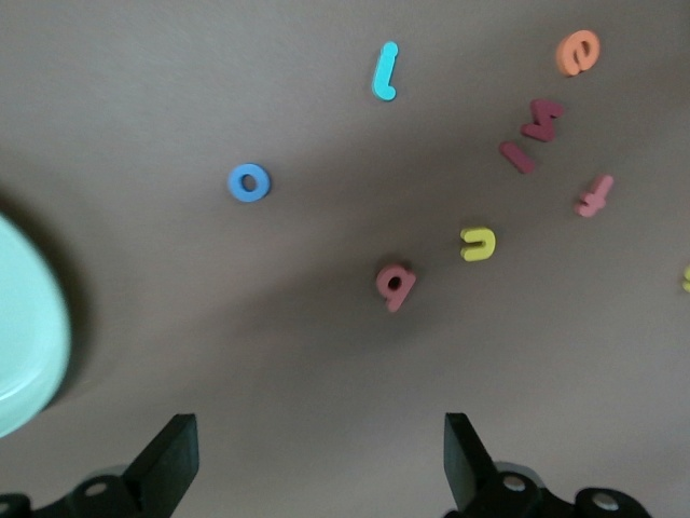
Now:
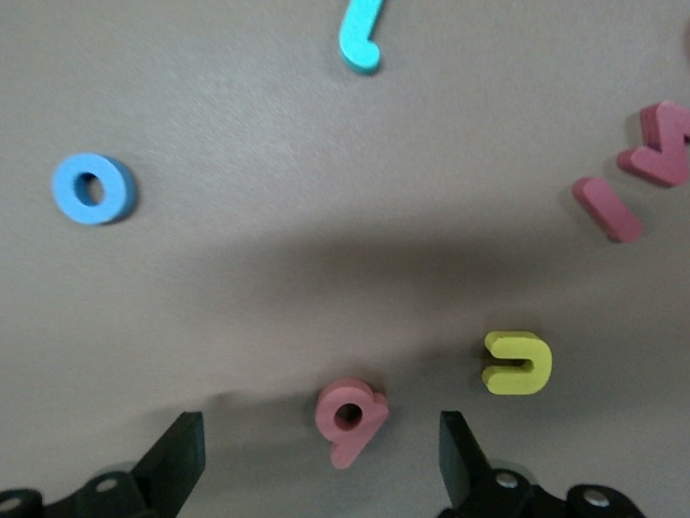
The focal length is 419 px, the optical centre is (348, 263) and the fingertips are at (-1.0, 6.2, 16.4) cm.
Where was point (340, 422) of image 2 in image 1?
[390, 287]
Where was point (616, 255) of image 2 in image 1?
[523, 180]
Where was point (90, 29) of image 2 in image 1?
[239, 96]
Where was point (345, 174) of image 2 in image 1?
[379, 155]
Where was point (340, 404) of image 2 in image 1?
[389, 278]
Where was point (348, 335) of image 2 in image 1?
[389, 240]
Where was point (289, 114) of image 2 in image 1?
[347, 128]
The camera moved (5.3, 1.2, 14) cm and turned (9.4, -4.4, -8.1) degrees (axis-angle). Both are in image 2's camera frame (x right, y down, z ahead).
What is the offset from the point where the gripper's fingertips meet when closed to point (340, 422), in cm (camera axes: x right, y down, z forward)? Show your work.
In image 1: (390, 287)
Lens distortion: small
Without the rotation = (390, 287) rotated by (-9.4, 4.4, 8.1) degrees = (415, 366)
Disparity in x = 415 - 340 = 75 px
Pixels from centre = 415 - 348 = 67 px
Depth = (focal length * move right - pixels from centre * move ahead) / disparity = (419 * 5.3 - 67 * 14) / 75 = (2220.7 - 938) / 75 = 1282.7 / 75 = 17.1 cm
Right of the camera = (x - centre x) * depth / focal length = (340 - 348) * 17.1 / 419 = -0.3 cm
Down from the camera = (y - centre y) * depth / focal length = (422 - 263) * 17.1 / 419 = 6.5 cm
Offset = (right, down, depth) - fingertips = (-0.3, 6.5, 17.1) - (-1.0, 6.2, 16.4) = (0.7, 0.3, 0.7) cm
Between the fingers? maybe
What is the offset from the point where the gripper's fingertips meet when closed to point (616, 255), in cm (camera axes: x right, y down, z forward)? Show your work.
In image 1: (523, 180)
Lens distortion: small
Without the rotation = (523, 180) rotated by (-9.4, 4.4, 8.1) degrees = (565, 276)
Disparity in x = 565 - 616 = -51 px
Pixels from centre = 565 - 348 = 217 px
Depth = (focal length * move right - pixels from centre * move ahead) / disparity = (419 * 5.3 - 217 * 14) / (-51) = (2220.7 - 3038) / (-51) = -817.3 / (-51) = 16.0 cm
Right of the camera = (x - centre x) * depth / focal length = (616 - 348) * 16.0 / 419 = 10.2 cm
Down from the camera = (y - centre y) * depth / focal length = (255 - 263) * 16.0 / 419 = -0.3 cm
Offset = (right, down, depth) - fingertips = (10.2, -0.3, 16.0) - (-1.0, 6.2, 16.4) = (11.2, -6.5, -0.4) cm
Between the fingers? no
